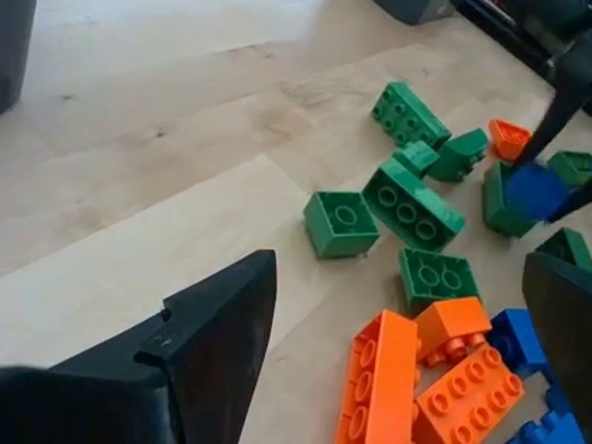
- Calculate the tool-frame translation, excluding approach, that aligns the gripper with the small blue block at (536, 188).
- Right by 9.9 cm, down by 3.4 cm.
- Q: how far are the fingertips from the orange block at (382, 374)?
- 9.9 cm.
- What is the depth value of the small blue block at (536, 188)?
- 27.8 cm.
